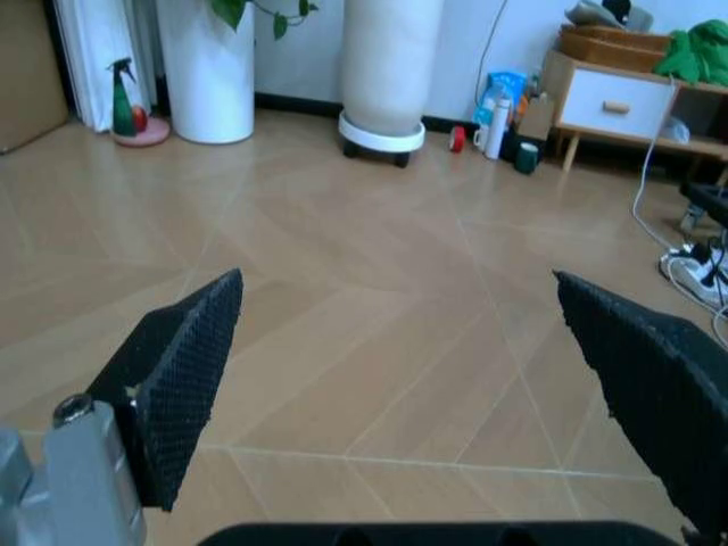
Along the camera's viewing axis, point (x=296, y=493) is 0.61 meters out.
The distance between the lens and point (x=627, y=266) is 1.26 meters.
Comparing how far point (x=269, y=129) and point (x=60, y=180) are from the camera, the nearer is point (x=60, y=180).
